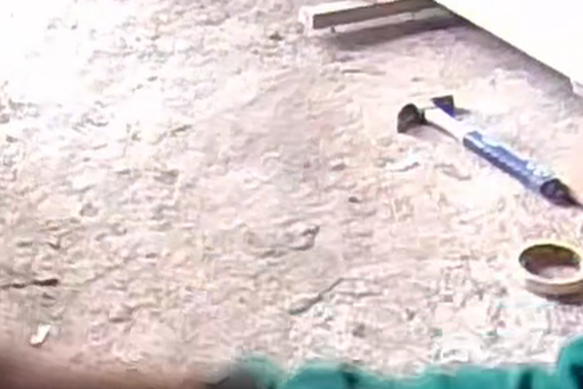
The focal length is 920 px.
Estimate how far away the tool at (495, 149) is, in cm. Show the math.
Edges: (397, 118), (576, 201)
Actual size across the view ≈ 30.3 cm
Size in the image = √((576 − 397)² + (201 − 118)²) = 197 px
Depth = focal length × actual size ÷ size in the image = 920 × 30.3 ÷ 197 = 141.5 cm
